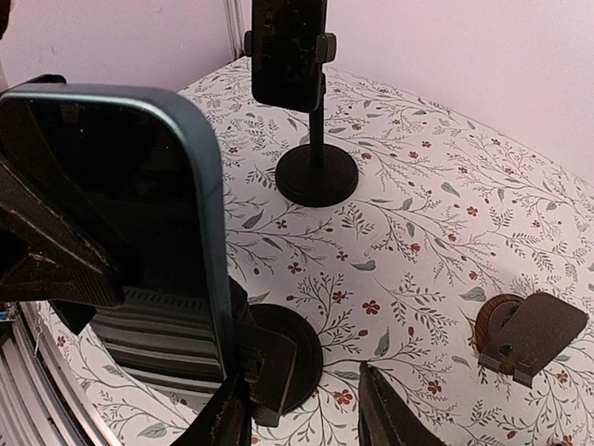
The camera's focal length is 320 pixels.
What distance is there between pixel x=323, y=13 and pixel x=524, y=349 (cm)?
34.0 cm
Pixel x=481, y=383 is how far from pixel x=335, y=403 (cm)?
14.7 cm
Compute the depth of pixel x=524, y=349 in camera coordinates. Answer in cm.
22.2 cm
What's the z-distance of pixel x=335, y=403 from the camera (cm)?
25.1 cm
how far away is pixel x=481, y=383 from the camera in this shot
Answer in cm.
24.7 cm
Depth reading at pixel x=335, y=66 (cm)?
63.9 cm
